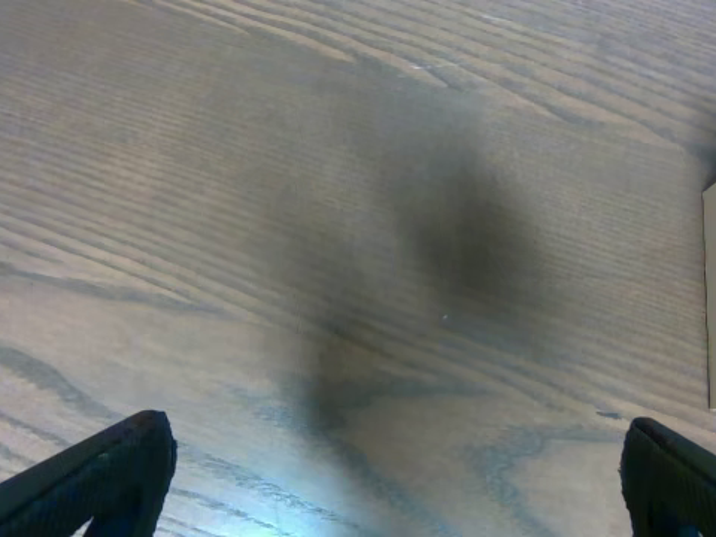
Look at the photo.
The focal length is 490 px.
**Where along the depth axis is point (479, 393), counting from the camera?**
around 24.6 cm

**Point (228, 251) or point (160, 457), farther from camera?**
point (228, 251)

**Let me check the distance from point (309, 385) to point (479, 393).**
around 8.7 cm

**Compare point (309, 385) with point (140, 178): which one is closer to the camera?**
point (309, 385)

